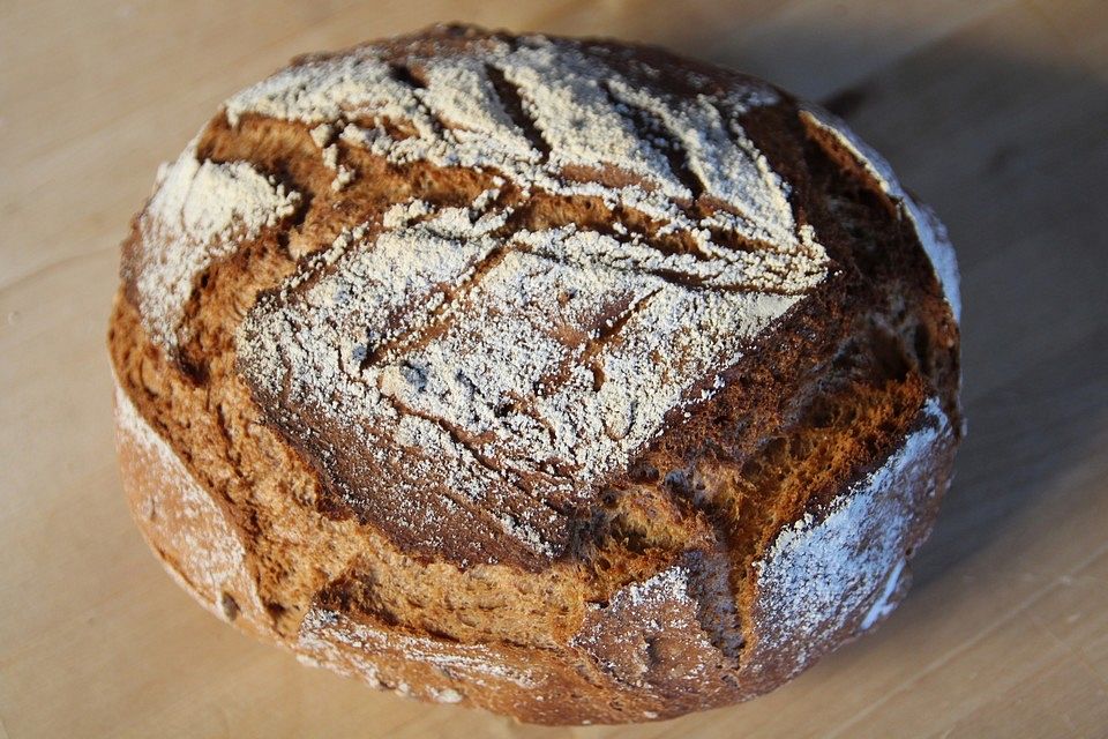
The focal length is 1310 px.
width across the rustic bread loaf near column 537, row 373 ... 7.3 inches
